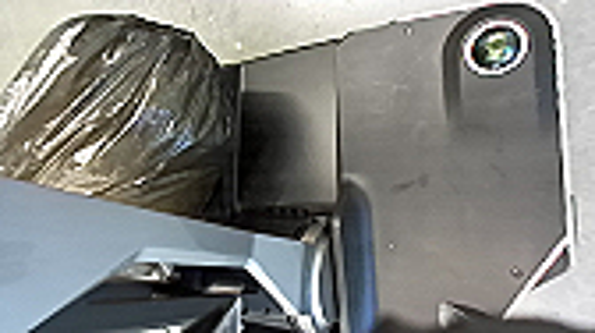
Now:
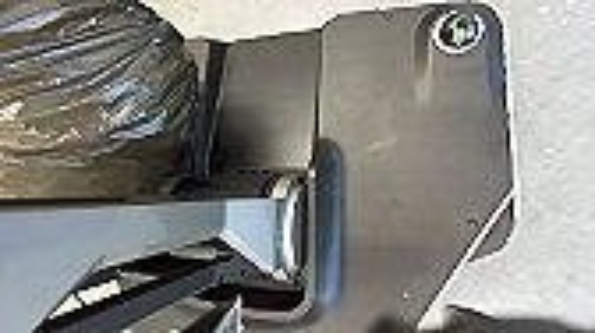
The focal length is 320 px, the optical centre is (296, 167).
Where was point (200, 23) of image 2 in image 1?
[275, 0]
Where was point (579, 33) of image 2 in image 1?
out of view
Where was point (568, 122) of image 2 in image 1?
out of view
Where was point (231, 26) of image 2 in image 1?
[309, 17]
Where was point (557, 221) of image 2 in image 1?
out of view
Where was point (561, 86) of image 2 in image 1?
out of view
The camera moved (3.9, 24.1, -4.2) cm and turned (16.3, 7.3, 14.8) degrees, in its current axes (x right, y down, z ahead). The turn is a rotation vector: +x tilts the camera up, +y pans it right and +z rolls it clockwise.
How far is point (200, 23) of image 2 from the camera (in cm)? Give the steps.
Same point in image 1: (275, 0)
Lens distortion: small
Without the rotation = (275, 0) rotated by (-16.3, -7.3, -14.8) degrees = (210, 115)
Disparity in y = 115 − 23 = 92 px
Pixels from centre = 115 − 167 = -52 px
Depth = (focal length × move down − pixels from centre × move ahead) / disparity = (320 × 24.1 − (-52) × (-4.2)) / 92 = (7712 − 218.4) / 92 = 7493.6 / 92 = 81.5 cm
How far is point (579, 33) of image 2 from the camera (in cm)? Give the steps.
Same point in image 1: out of view, so can't triangulate
Estimated depth ≈ 56.0 cm
